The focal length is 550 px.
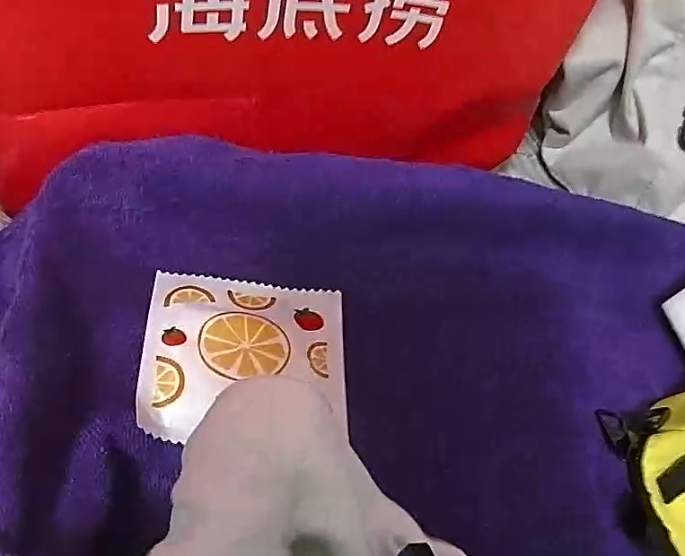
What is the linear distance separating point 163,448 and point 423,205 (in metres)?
0.13

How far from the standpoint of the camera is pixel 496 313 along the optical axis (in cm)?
21.2

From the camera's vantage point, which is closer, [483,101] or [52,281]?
[52,281]

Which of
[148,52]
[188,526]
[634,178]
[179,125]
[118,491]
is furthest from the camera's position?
[634,178]

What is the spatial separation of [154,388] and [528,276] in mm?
157

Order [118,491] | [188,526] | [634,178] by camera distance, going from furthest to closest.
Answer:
1. [634,178]
2. [118,491]
3. [188,526]

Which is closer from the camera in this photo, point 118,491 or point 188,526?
point 188,526

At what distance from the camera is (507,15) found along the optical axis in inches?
7.03

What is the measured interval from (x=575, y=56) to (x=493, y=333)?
14.3 cm

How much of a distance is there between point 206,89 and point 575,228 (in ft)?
0.52

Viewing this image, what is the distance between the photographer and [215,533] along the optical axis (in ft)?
0.27

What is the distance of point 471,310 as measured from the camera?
0.686ft

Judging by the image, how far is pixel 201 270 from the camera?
0.606ft

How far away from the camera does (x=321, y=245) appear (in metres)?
0.20

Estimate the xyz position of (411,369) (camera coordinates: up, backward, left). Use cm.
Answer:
(-3.1, -18.6, -2.4)

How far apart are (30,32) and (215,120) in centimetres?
7.2

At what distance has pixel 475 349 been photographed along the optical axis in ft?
0.66

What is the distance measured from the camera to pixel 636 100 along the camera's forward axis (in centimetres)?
23.7

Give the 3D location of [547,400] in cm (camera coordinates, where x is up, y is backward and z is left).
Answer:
(-4.3, -19.5, -7.8)

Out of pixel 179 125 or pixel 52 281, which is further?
pixel 179 125

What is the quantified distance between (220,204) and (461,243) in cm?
9.4

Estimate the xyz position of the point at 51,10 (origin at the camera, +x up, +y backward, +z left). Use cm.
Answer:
(8.6, -13.5, 8.1)

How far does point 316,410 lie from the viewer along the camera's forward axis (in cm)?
10.8
